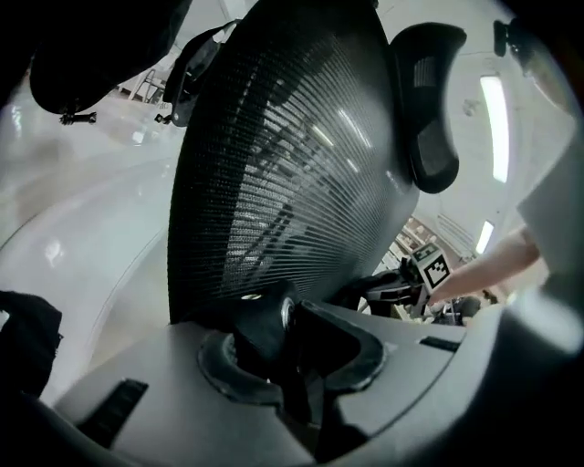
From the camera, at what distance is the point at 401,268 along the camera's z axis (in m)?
0.255

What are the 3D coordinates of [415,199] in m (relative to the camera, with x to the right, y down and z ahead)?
(0.368, -0.103, 0.317)

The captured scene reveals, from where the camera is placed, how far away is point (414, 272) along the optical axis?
0.725 feet

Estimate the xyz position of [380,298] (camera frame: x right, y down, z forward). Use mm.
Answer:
(185, 134, 240)

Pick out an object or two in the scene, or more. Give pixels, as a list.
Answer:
- headrest (430, 100)

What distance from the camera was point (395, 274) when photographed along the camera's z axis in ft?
0.859

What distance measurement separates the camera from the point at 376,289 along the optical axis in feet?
0.820

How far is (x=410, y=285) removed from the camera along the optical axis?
212 millimetres

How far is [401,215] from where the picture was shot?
0.298 metres

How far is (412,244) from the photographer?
3489mm

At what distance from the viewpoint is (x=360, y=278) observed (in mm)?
308
